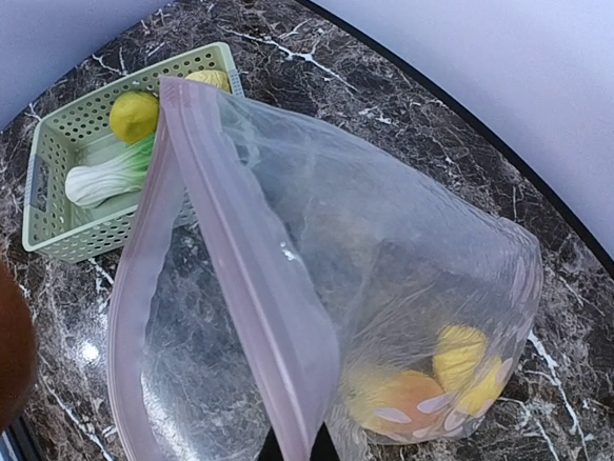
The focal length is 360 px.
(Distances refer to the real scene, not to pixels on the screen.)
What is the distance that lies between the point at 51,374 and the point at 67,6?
0.633 metres

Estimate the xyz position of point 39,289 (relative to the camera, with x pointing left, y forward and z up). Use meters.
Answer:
(0.362, 0.392, -0.081)

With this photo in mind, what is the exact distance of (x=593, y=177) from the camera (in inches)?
12.94

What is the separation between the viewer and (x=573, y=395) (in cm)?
29.8

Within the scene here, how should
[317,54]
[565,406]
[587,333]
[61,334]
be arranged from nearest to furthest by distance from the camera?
1. [565,406]
2. [587,333]
3. [61,334]
4. [317,54]

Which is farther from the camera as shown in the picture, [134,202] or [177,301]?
[134,202]

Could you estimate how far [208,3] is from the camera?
57.9cm

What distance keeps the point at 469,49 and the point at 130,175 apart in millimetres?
439

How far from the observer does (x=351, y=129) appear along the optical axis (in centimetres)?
43.7

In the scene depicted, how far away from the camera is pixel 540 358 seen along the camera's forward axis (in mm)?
319

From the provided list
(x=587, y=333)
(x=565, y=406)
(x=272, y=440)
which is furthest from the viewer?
(x=587, y=333)

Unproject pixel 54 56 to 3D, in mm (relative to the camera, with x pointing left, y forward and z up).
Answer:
(493, 530, 344)

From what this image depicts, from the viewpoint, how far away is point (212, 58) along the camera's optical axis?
42.3cm

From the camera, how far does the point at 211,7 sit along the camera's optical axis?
0.572 meters

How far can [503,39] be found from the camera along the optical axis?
328 mm

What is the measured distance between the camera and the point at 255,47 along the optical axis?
1.680ft

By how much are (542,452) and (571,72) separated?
40.1 centimetres

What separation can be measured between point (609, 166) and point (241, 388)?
46.5cm

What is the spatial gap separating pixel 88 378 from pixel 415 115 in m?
0.520

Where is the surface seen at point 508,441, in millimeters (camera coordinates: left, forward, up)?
(-211, 291, -218)

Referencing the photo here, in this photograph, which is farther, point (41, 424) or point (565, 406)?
point (41, 424)

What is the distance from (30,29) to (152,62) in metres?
0.278

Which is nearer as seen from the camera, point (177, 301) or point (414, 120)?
point (177, 301)
